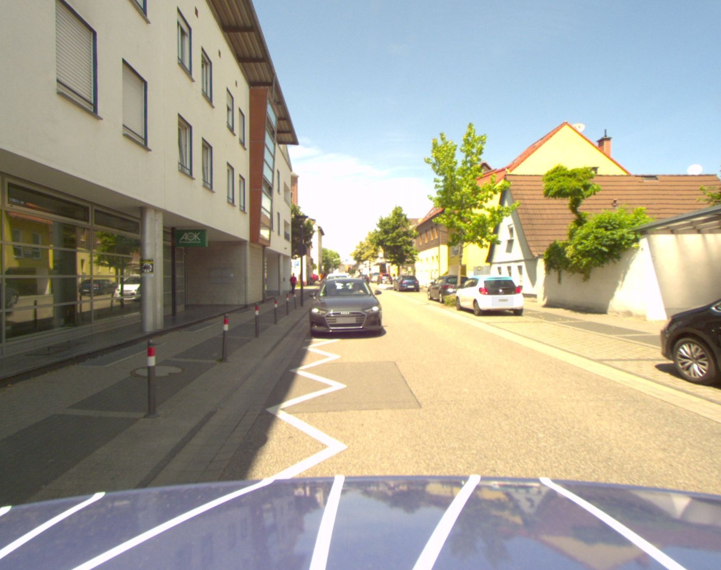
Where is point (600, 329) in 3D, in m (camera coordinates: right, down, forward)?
(6.92, 1.28, 11.99)

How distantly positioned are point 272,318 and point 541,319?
9.76 metres

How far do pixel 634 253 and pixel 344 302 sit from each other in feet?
30.8

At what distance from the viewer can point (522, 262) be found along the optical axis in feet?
68.9

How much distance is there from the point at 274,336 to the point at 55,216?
19.1 feet

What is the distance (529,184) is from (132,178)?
19.9 meters

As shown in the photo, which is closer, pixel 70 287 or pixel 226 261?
pixel 70 287

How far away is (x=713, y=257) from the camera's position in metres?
12.5

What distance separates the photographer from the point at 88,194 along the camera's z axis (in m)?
6.61

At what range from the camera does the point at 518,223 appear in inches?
836

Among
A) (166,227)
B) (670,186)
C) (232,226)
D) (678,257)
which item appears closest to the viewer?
(166,227)

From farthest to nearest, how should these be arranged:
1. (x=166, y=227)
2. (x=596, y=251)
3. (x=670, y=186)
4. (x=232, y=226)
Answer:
(x=670, y=186) → (x=232, y=226) → (x=596, y=251) → (x=166, y=227)

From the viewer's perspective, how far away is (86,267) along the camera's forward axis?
26.7ft

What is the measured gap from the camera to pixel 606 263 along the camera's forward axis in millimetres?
13707

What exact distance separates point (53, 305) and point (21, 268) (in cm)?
2940

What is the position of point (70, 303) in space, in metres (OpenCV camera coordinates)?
(-6.78, 0.43, 9.02)

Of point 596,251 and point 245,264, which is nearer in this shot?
point 596,251

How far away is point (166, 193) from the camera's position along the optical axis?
926cm

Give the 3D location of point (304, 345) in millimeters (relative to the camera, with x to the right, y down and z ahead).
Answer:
(-1371, 1439, 9629)

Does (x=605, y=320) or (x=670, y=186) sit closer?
(x=605, y=320)

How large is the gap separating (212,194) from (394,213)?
86.2ft

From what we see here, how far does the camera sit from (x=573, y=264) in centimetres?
1511

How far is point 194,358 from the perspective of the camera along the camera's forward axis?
7805mm
